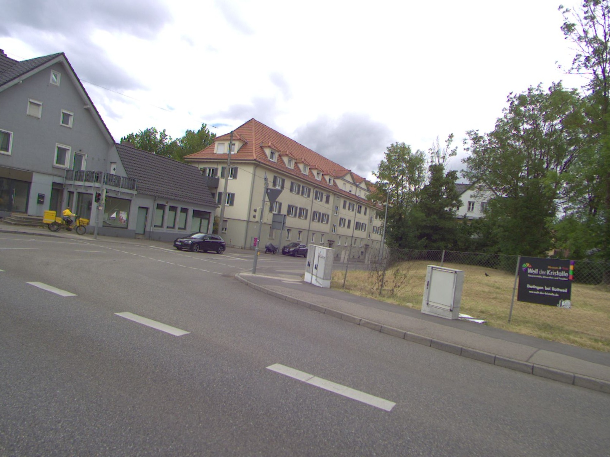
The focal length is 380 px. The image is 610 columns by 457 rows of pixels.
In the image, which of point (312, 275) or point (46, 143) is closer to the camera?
point (312, 275)

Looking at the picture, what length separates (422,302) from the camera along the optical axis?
35.6 feet

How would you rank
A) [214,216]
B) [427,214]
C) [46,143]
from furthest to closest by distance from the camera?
[427,214], [214,216], [46,143]

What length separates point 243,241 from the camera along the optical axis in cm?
4069

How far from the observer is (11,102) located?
24.8 metres

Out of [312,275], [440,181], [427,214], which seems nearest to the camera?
[312,275]

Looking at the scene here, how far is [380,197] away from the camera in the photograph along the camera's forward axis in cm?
3659

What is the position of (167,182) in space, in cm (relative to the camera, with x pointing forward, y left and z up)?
(3274, 1198, 386)

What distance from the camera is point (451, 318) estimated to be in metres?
8.64

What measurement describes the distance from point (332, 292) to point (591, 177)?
1555 centimetres

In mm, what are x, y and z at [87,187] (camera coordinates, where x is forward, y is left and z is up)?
(26682, 15540, 2794)

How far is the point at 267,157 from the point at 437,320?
122 ft

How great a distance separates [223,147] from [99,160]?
15599mm

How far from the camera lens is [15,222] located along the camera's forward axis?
24229mm

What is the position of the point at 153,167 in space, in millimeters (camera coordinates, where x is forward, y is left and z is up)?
(32489, 13097, 5099)

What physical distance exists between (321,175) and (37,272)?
48.1 m

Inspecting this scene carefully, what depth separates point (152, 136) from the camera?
137 feet

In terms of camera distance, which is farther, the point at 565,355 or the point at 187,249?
the point at 187,249

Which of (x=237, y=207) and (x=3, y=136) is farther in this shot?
(x=237, y=207)

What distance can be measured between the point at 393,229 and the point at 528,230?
1110 cm

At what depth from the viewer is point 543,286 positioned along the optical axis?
8.31m

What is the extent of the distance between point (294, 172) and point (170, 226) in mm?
19631

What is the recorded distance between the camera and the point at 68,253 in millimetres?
14277
